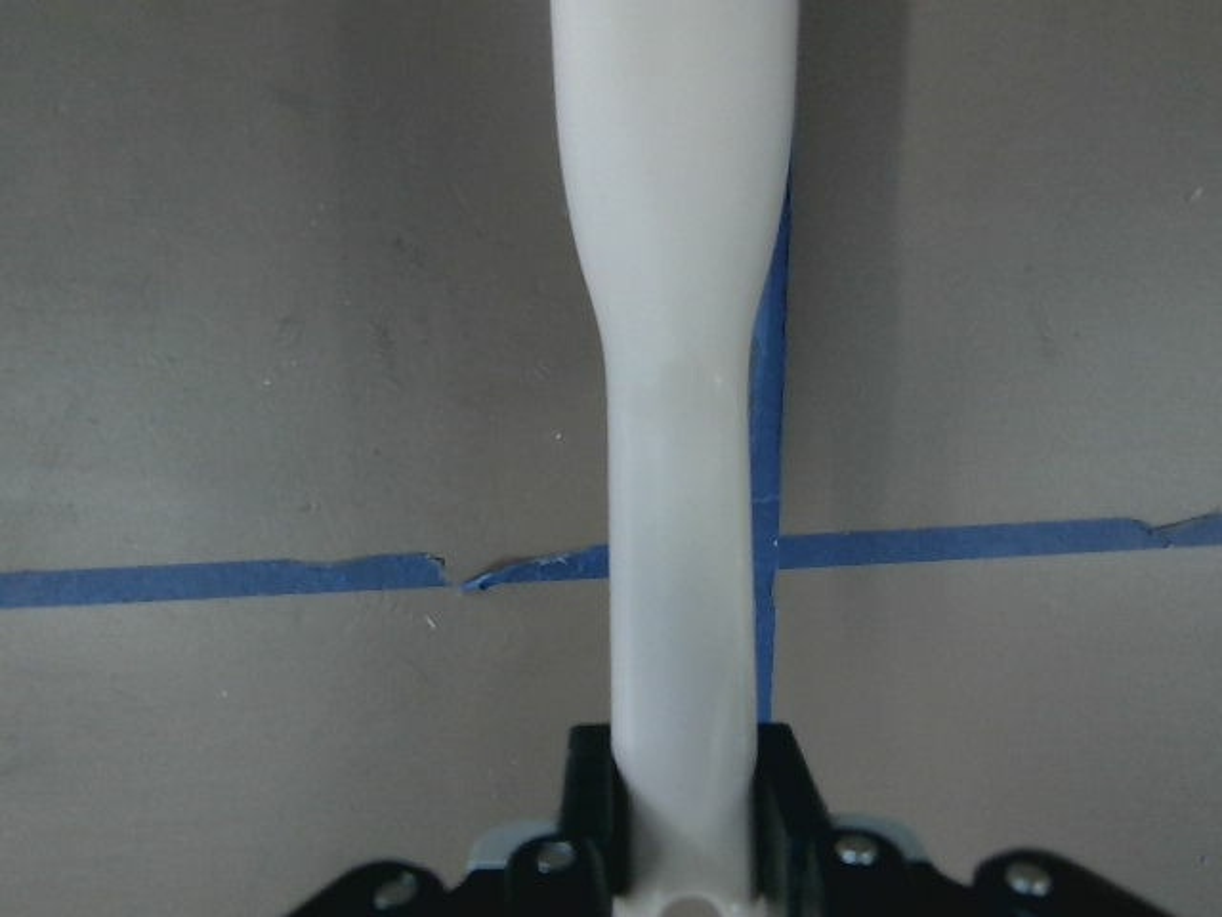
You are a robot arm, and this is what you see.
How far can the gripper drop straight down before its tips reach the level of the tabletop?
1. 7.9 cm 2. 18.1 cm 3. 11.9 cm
1
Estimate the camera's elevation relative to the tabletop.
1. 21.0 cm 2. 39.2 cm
1
